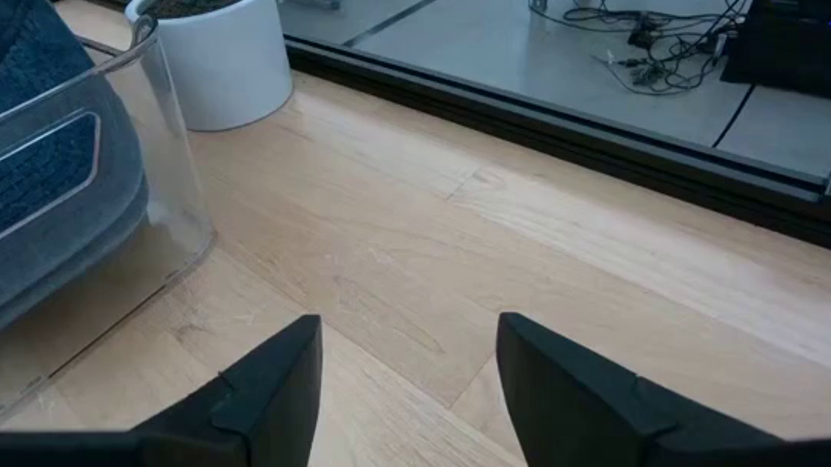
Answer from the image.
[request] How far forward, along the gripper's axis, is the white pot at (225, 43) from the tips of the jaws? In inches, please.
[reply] 9.1 inches.
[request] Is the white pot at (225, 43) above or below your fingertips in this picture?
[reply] Above.
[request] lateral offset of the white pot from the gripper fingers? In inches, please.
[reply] Left by 3.6 inches.
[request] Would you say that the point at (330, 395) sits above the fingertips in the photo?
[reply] No.
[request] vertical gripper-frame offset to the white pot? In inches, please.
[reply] Up by 2.6 inches.
